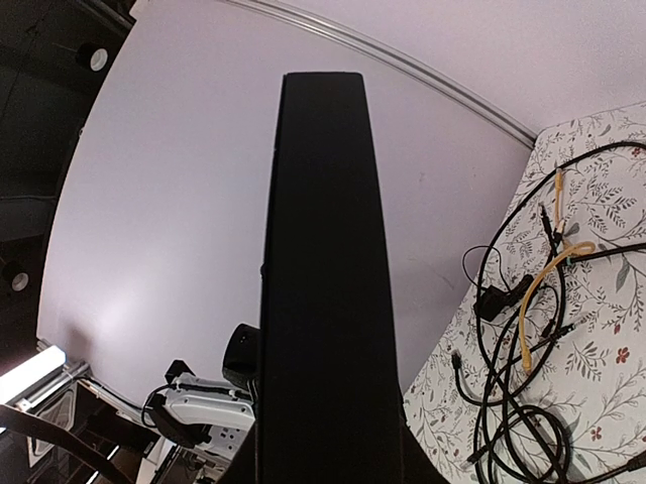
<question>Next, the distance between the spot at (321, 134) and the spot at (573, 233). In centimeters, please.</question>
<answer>Around 45.9 centimeters, point to point.</answer>
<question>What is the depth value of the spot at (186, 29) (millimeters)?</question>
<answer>It's 618 millimeters away.</answer>
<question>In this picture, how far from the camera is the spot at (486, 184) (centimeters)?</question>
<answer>65.9 centimeters from the camera.</answer>
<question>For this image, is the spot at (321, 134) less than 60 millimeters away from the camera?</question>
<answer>no</answer>
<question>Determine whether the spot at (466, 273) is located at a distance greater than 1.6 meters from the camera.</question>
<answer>no</answer>
